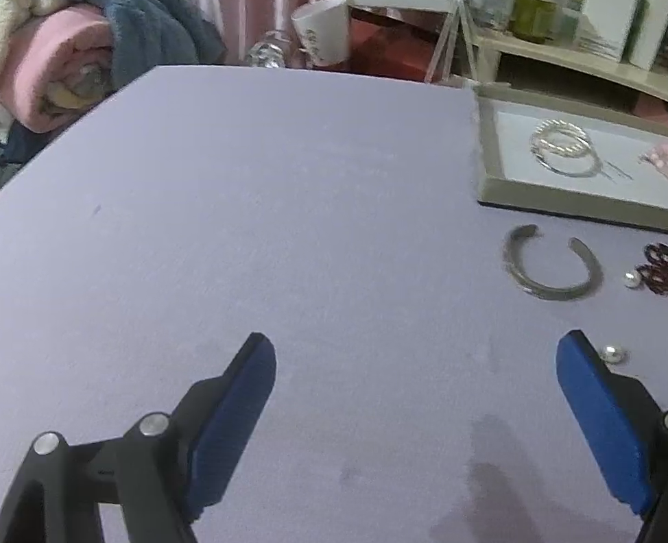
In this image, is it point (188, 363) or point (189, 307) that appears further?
point (189, 307)

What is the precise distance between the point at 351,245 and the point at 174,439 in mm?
219

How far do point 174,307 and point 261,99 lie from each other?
0.290 m

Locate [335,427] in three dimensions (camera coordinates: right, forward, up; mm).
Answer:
(-1, 198, -77)

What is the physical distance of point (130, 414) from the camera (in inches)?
7.98

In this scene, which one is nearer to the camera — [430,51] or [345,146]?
[345,146]

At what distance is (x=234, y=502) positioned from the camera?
17.3 cm

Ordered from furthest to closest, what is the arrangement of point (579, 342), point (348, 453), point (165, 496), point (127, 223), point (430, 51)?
1. point (430, 51)
2. point (127, 223)
3. point (348, 453)
4. point (579, 342)
5. point (165, 496)

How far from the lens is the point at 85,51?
2.308 ft

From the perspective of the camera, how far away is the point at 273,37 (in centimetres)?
97.3

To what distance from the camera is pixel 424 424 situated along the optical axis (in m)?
0.196

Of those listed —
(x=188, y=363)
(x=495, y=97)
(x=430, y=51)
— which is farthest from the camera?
(x=430, y=51)

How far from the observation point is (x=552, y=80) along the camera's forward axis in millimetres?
716

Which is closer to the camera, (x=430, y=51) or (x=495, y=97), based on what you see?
(x=495, y=97)

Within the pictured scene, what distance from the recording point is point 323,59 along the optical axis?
675 mm

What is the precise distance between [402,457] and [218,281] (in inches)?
6.11

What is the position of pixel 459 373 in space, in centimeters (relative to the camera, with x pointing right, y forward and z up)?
(6.5, 21.4, -5.6)

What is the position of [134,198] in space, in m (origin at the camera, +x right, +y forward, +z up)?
(-0.174, 0.330, 0.057)

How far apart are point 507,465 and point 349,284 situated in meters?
0.140

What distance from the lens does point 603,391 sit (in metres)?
0.077

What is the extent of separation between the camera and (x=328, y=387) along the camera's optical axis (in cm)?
21.4

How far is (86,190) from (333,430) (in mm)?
311

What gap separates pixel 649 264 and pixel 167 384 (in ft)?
1.112
